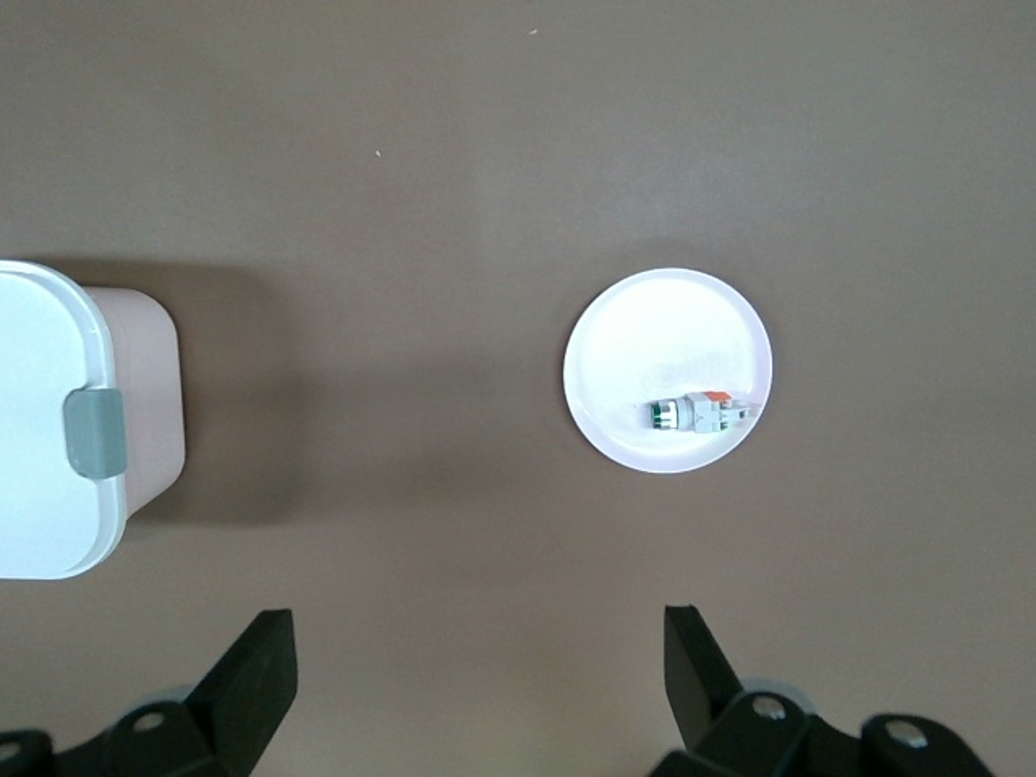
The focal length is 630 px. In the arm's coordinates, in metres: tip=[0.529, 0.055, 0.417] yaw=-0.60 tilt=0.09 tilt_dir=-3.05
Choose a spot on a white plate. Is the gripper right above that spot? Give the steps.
White plate: pixel (670, 332)
Where the gripper would land: (537, 376)
Gap right in the picture ≈ 0.121 m
Gap up in the picture ≈ 0.039 m
Picture right, in the arm's axes = (cos(yaw), sin(yaw)) = (cos(-0.60), sin(-0.60)) = (0.825, -0.565)
Picture up, in the arm's axes = (-sin(yaw), cos(yaw)) = (0.565, 0.825)
Move = gap right × picture right + gap up × picture up = 0.121 × (0.825, -0.565) + 0.039 × (0.565, 0.825) = (0.122, -0.036) m
New position = tip + move = (0.529, 0.055) + (0.122, -0.036) = (0.651, 0.019) m
Distance to move = √(0.122² + (-0.036)²) = 0.127 m
Lined up (within 0.02 m)? 0.127 ≥ 0.02, so no
